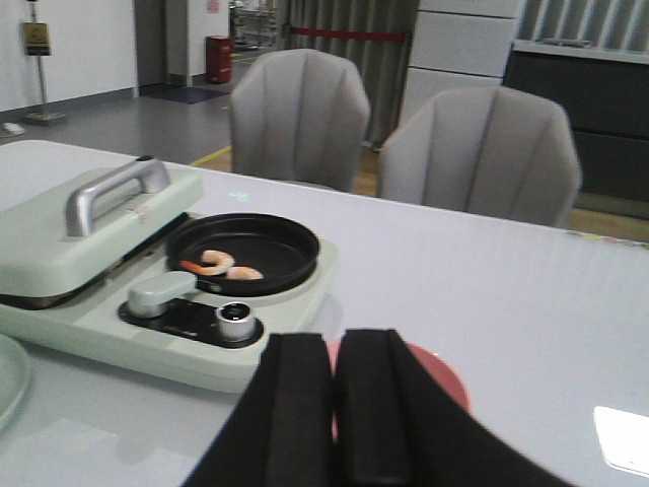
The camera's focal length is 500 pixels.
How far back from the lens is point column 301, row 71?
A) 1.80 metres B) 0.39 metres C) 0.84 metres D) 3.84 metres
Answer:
A
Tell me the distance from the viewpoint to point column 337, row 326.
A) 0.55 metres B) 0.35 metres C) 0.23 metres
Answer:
A
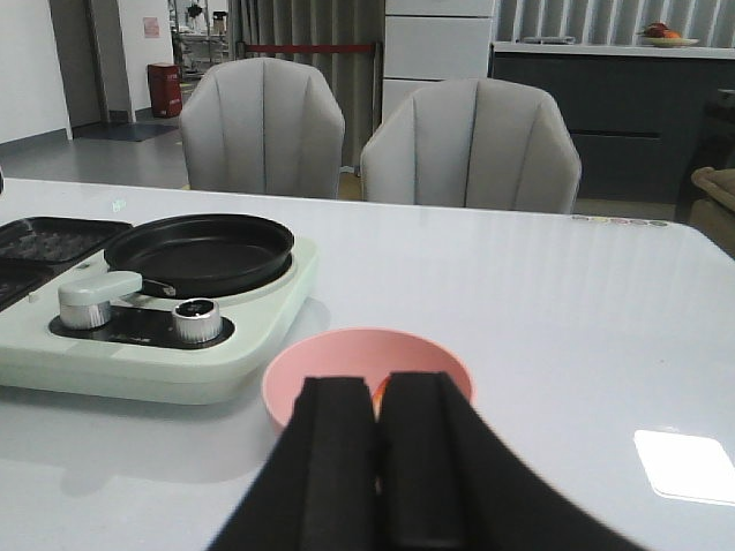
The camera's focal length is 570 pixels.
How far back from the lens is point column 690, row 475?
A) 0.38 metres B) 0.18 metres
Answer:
A
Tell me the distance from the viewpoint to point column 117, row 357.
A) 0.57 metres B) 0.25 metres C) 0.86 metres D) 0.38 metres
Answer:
D
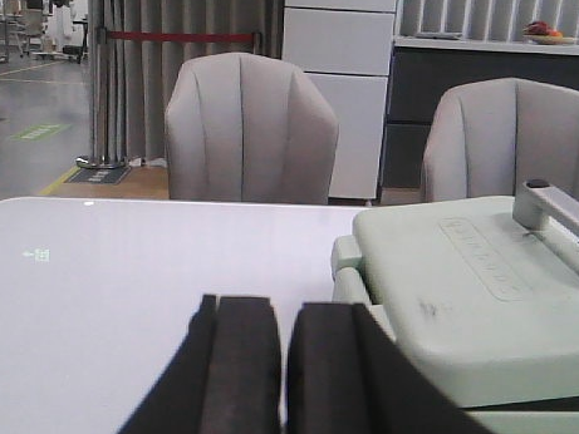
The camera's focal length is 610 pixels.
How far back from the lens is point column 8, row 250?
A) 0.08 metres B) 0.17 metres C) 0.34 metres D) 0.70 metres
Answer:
D
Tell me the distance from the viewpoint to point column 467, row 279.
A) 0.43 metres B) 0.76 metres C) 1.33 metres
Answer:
A
